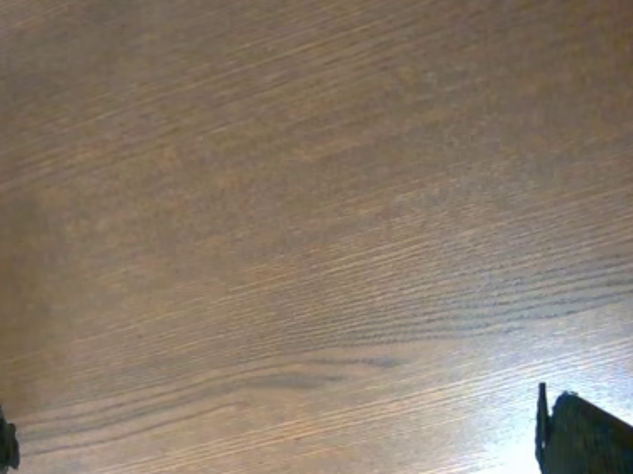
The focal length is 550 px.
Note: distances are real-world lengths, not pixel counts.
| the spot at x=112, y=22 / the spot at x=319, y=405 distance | 27.4 cm |
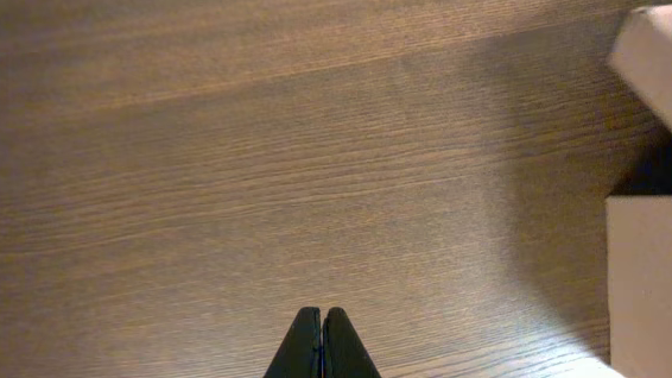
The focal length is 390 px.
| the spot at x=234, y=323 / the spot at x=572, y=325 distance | 26.6 cm |
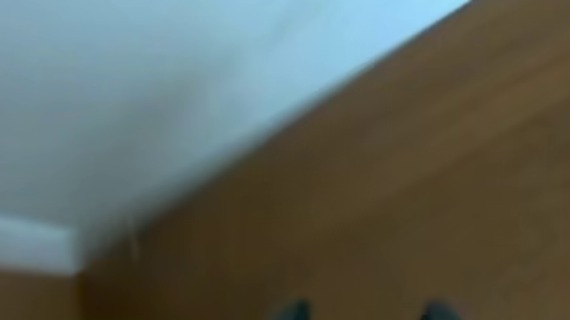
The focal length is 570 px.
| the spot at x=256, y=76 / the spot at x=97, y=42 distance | 15.7 cm |
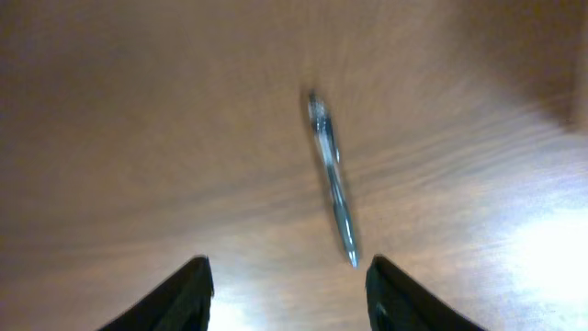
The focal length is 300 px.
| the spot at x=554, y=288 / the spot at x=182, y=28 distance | 35.2 cm |
